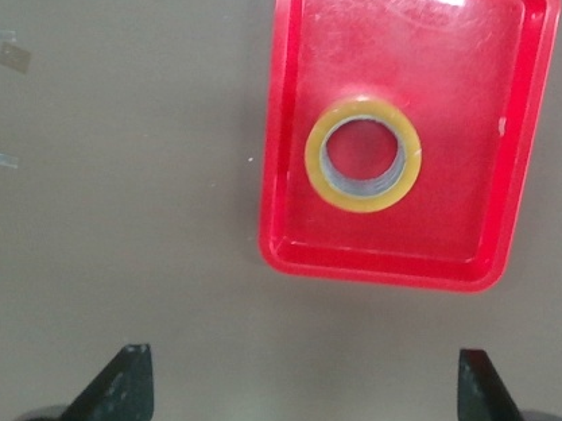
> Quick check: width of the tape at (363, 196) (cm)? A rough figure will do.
I'd say 11 cm.
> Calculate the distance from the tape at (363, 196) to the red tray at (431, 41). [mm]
That's roughly 168 mm.
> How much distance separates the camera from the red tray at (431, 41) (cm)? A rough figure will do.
Maybe 52 cm.
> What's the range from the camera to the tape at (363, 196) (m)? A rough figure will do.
It's about 0.52 m away.
